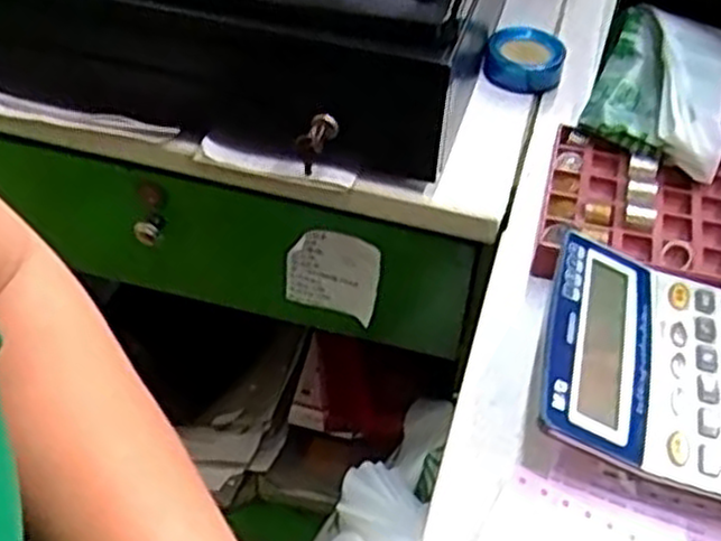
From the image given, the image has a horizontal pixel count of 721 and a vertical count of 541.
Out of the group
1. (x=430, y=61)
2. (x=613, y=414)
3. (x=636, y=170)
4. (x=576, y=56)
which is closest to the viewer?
(x=613, y=414)

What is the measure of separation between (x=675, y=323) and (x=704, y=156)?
0.155m

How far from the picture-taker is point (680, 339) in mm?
519

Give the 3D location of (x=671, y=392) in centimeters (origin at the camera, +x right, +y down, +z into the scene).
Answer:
(18.1, 7.1, 49.0)

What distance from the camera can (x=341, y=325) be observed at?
0.785 m

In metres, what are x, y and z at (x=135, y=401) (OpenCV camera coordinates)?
(-0.090, 0.052, 0.342)

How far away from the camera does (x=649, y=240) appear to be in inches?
22.87

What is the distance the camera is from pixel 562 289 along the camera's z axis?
521 mm

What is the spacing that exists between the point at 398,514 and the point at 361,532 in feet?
0.173

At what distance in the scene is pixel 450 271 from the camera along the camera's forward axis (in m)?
0.796

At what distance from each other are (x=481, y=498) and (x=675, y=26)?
1.372 feet

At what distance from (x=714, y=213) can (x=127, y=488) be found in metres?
0.466

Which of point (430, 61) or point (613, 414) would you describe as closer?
point (613, 414)

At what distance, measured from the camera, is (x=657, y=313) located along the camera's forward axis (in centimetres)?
53.3

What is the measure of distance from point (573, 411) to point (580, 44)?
22.66 inches

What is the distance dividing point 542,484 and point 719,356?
14.4 cm

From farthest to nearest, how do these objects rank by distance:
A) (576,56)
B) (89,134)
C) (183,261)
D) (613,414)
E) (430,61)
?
1. (576,56)
2. (183,261)
3. (89,134)
4. (430,61)
5. (613,414)

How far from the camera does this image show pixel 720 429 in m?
0.472

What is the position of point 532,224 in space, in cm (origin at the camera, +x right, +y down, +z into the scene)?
(13.0, -3.5, 64.4)

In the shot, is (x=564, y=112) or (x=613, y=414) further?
(x=564, y=112)

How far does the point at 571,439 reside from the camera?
450 mm

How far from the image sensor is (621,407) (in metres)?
0.469

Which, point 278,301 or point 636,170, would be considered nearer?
point 636,170
